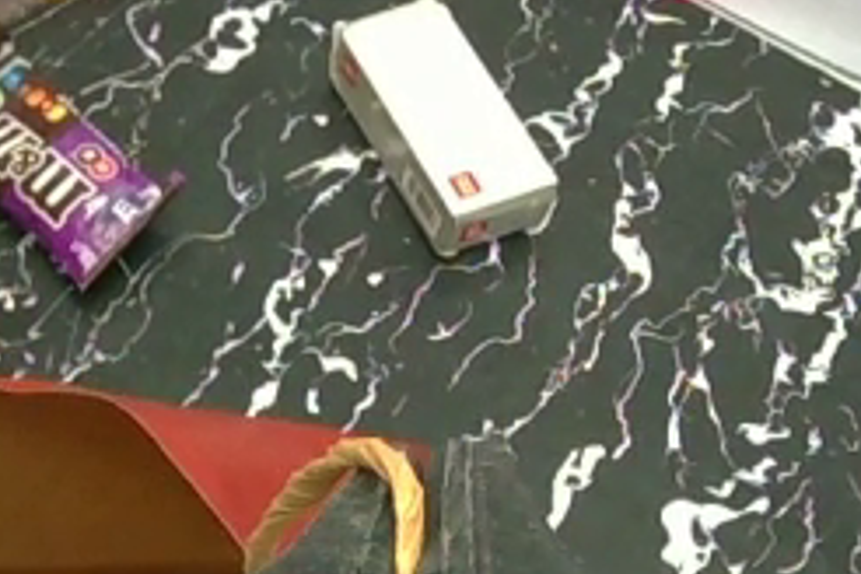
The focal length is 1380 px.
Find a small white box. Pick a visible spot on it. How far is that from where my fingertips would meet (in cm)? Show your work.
Where the fingertips would meet: at (428, 466), depth: about 14.9 cm
Small white box: at (411, 78), depth: about 62.0 cm
Forward = object depth - fingertip depth = 62.0 - 14.9 = 47.1 cm
Right of the fingertips: about -3.3 cm
Down from the fingertips: about -12.1 cm
Straight-line distance = sqrt(forward^2 + right^2 + down^2) = sqrt(47.1^2 + (-3.3)^2 + (-12.1)^2) = 48.7 cm
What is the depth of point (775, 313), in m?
0.636
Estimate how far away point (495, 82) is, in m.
0.677
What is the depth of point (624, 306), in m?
0.620
